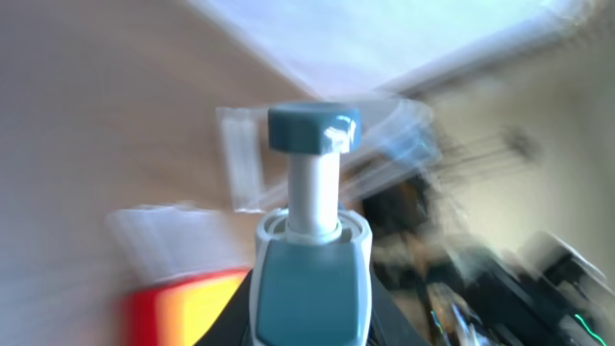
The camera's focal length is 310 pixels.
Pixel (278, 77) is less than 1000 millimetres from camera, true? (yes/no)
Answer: yes
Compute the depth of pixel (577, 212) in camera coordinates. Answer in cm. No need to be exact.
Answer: 245 centimetres
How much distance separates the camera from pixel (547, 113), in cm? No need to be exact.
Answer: 250 centimetres
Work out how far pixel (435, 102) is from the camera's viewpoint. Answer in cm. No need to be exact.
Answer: 277 centimetres
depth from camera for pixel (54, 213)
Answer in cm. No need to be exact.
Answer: 24 centimetres
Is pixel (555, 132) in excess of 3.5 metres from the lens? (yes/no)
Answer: no
